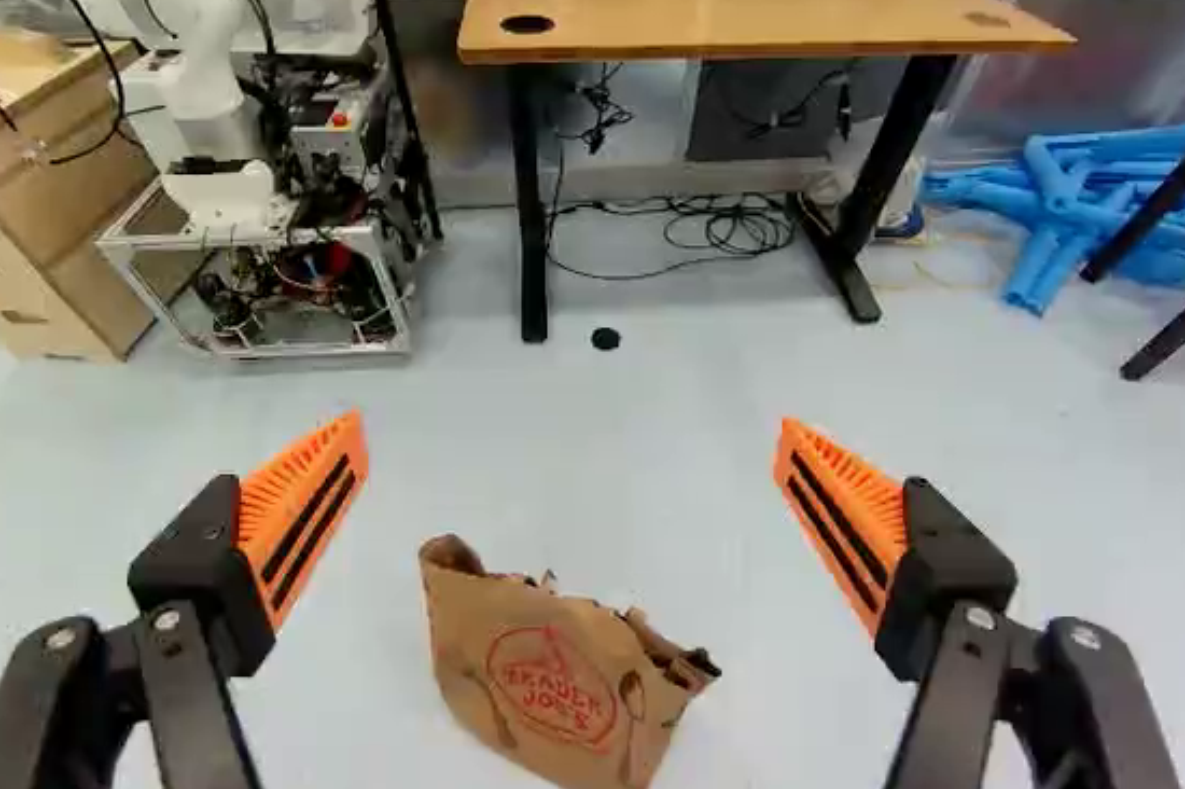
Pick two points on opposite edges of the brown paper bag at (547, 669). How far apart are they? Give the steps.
Real span ≈ 34.5 cm
Opposite edges: (422, 597), (669, 739)
Apparent span = √((669 − 422)² + (739 − 597)²) = 285 px
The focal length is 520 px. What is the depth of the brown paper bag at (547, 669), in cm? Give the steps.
Distance from the camera = focal length × real span / apparent span = 520 × 34.5 / 285 = 62.9 cm
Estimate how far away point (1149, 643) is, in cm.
84.8
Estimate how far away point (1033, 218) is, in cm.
152.4
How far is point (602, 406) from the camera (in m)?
1.17
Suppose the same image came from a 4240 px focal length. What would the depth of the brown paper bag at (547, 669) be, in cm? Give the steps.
Distance from the camera = focal length × real span / apparent span = 4240 × 34.5 / 285 = 513.3 cm
